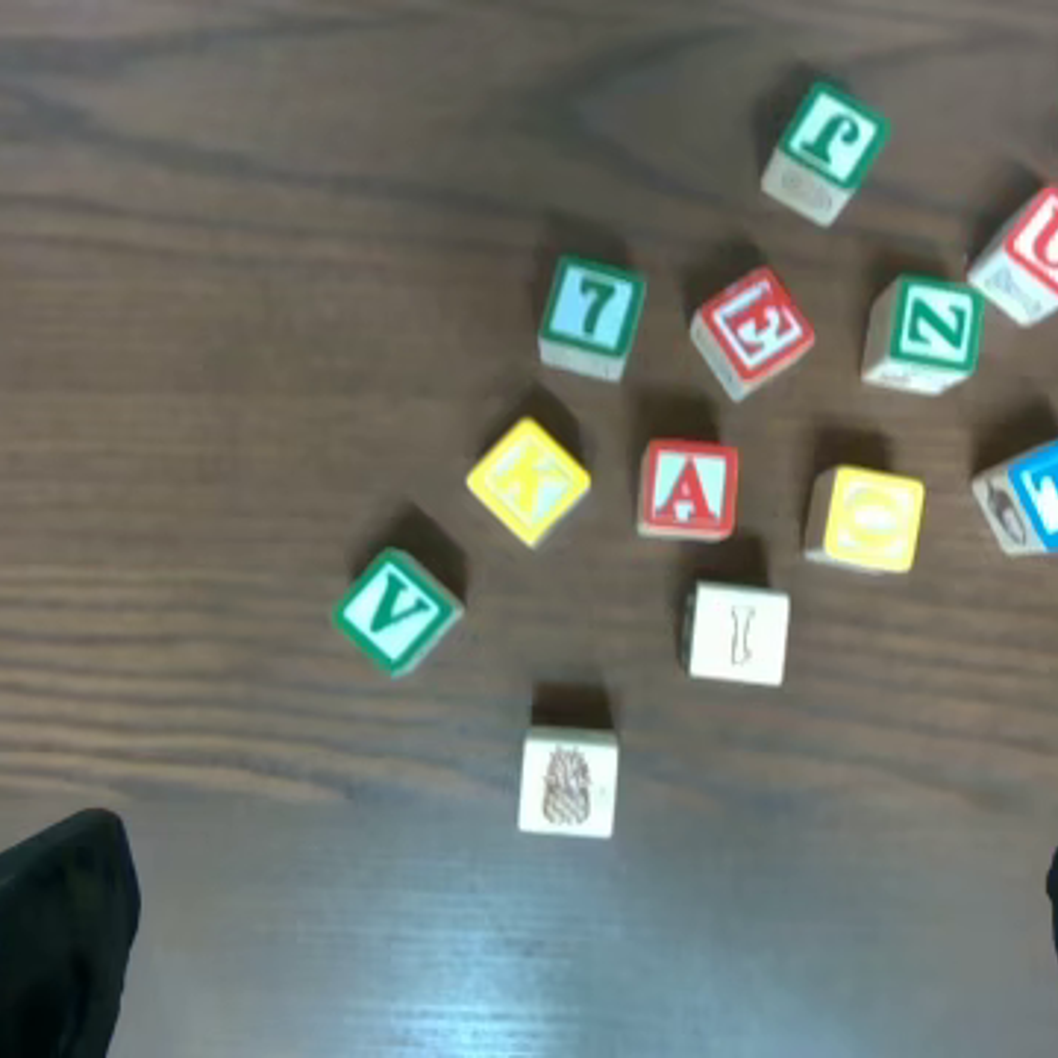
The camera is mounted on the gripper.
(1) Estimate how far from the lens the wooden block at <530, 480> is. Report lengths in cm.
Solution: approximately 31.1 centimeters
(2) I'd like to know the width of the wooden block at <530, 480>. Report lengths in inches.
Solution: approximately 1.2 inches
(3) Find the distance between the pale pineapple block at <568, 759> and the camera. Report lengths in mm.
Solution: approximately 306 millimeters
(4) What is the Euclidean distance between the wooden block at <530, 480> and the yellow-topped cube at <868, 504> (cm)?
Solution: approximately 11.1 centimeters
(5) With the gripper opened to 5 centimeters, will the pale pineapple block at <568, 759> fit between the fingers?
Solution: yes
